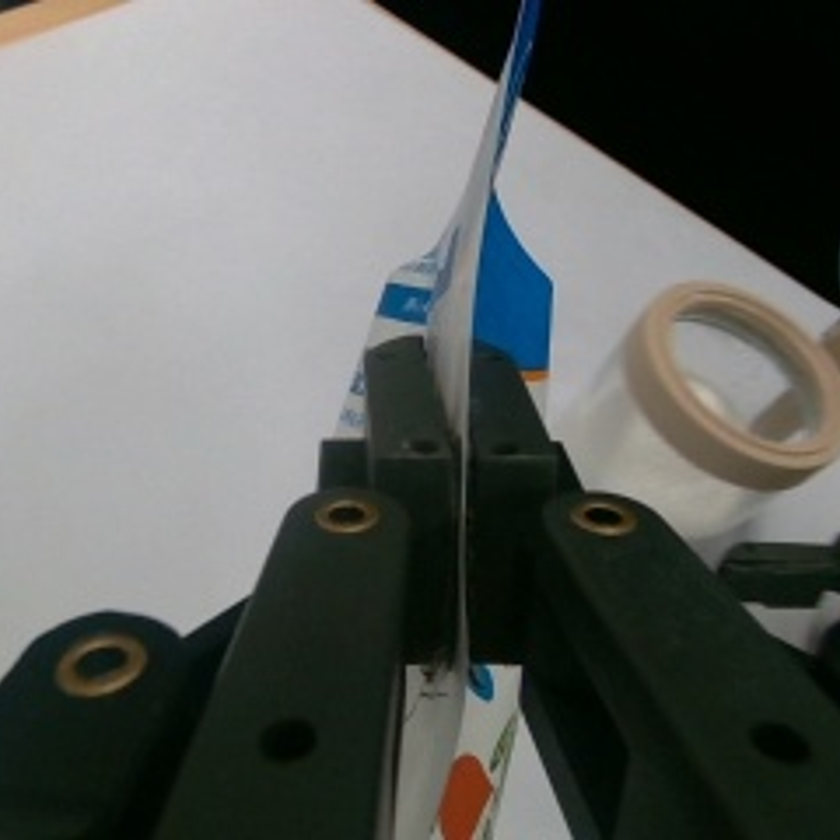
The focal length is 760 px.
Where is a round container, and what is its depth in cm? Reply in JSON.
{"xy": [708, 421], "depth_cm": 23.9}
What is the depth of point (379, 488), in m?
0.086
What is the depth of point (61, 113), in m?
0.374
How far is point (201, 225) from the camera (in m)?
0.356
